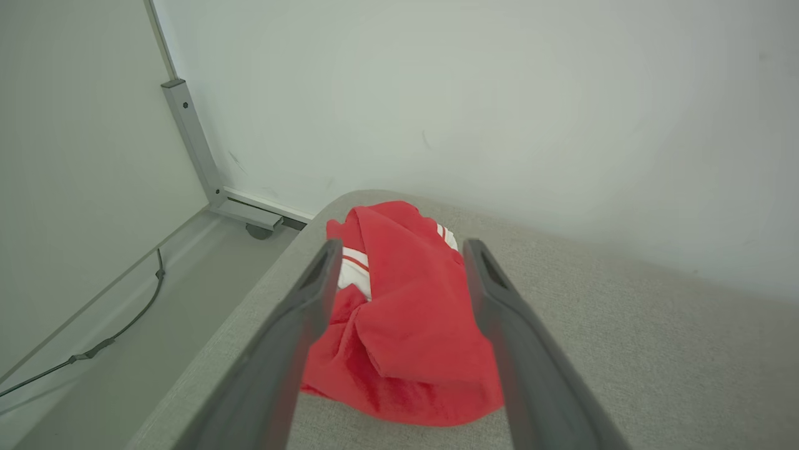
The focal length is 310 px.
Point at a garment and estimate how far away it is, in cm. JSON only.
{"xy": [401, 357], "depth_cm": 19.0}
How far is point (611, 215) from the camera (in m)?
0.482
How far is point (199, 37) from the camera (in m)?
0.525
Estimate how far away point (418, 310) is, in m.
0.201
